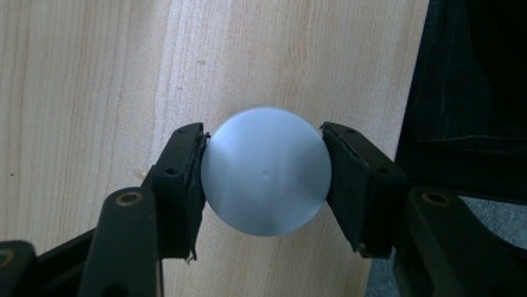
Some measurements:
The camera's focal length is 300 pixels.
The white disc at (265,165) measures 3.7 cm across.
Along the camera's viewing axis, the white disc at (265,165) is 8.4 cm out.
